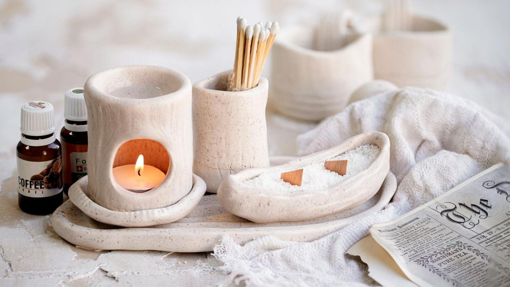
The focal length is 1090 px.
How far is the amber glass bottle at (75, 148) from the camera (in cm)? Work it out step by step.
Opposite edges: (73, 88), (75, 182)
True span ≈ 5.6 cm
Apparent span = √((75 − 73)² + (182 − 88)²) = 94 px
Depth = focal length × true span ÷ apparent span = 1090 × 5.6 ÷ 94 = 64.9 cm
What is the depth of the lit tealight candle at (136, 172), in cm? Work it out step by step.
Opposite edges: (121, 187), (158, 168)
True span ≈ 2.4 cm
Apparent span = √((158 − 121)² + (187 − 168)²) = 42 px
Depth = focal length × true span ÷ apparent span = 1090 × 2.4 ÷ 42 = 62.3 cm
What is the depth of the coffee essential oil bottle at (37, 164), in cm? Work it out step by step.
Opposite edges: (37, 100), (40, 215)
True span ≈ 6.6 cm
Apparent span = √((40 − 37)² + (215 − 100)²) = 115 px
Depth = focal length × true span ÷ apparent span = 1090 × 6.6 ÷ 115 = 62.6 cm
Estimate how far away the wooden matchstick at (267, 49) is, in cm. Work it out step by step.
Opposite edges: (278, 23), (254, 82)
True span ≈ 3.7 cm
Apparent span = √((278 − 254)² + (82 − 23)²) = 64 px
Depth = focal length × true span ÷ apparent span = 1090 × 3.7 ÷ 64 = 63.0 cm
